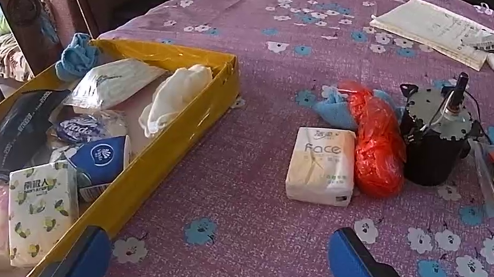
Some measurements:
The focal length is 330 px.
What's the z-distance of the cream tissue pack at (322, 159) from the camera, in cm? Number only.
22.8
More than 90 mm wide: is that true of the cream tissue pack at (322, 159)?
No.
